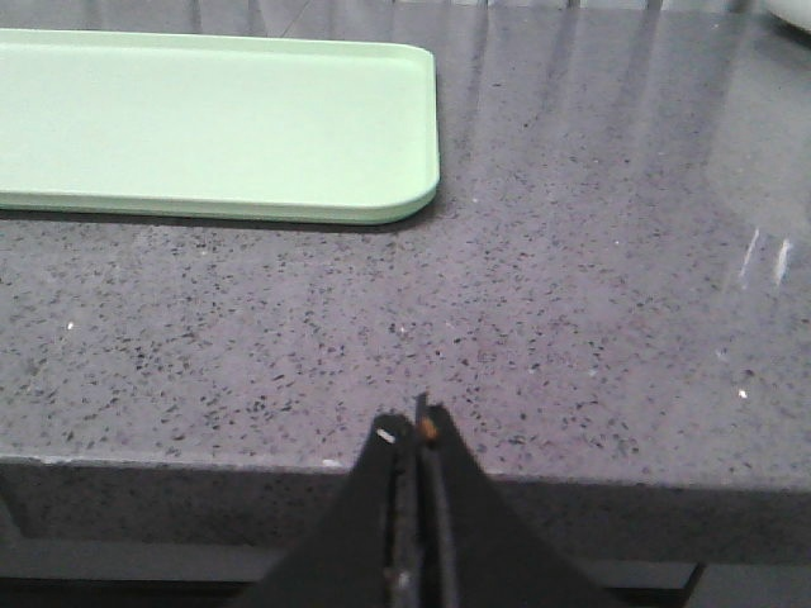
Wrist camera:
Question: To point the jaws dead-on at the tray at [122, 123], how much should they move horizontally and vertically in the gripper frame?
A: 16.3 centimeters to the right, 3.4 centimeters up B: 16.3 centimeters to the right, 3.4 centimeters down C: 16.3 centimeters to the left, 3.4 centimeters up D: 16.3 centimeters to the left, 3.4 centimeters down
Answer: C

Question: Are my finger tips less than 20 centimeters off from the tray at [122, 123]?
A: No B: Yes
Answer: A

